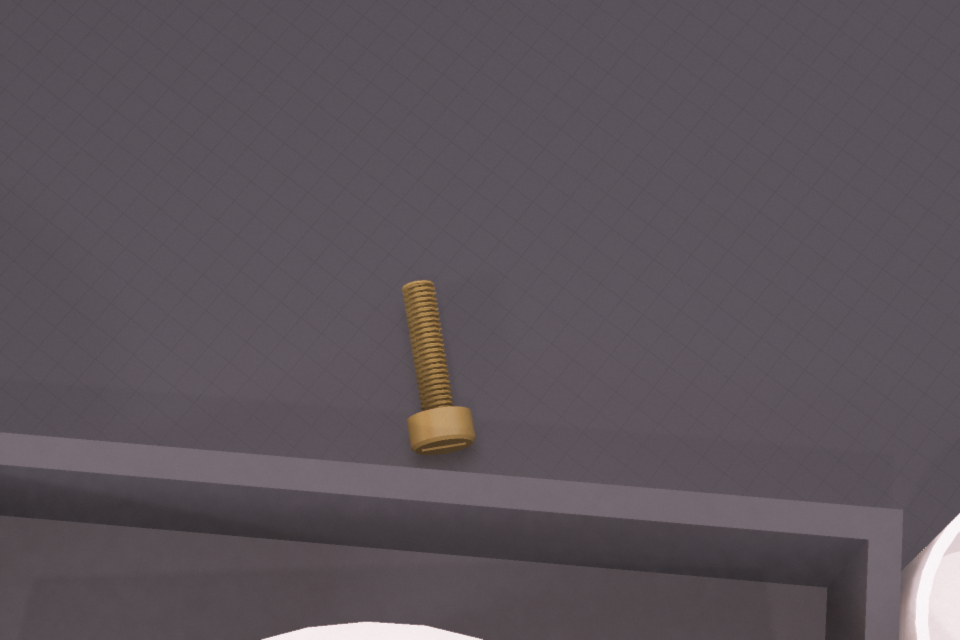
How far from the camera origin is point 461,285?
0.635 meters

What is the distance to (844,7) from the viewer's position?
26.01 inches

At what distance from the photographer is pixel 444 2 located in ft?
2.175

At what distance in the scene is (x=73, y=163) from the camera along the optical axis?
0.648m

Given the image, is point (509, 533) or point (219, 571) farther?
point (219, 571)

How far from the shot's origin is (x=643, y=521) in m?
0.539

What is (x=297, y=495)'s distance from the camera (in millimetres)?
547

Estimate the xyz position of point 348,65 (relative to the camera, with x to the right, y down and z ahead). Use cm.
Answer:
(-4.1, -7.9, 65.7)

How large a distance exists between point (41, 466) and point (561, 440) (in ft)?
0.517

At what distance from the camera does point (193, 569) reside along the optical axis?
0.608m

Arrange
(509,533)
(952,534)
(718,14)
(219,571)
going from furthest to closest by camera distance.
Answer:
1. (718,14)
2. (219,571)
3. (509,533)
4. (952,534)

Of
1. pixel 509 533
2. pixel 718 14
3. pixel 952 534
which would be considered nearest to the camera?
pixel 952 534

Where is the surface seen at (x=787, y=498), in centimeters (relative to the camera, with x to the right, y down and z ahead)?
(9.0, 5.2, 61.5)

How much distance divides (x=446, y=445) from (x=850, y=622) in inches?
5.05

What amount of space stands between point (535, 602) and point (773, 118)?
168mm

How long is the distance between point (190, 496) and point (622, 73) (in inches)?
7.76

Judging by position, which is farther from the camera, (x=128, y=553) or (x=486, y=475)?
(x=128, y=553)

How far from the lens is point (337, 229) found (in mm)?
641

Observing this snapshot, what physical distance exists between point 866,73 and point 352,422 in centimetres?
19.3

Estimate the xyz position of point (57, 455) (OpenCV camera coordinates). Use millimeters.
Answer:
(-109, 35, 544)

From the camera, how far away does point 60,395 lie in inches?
24.68

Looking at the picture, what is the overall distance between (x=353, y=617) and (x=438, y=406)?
0.065 metres
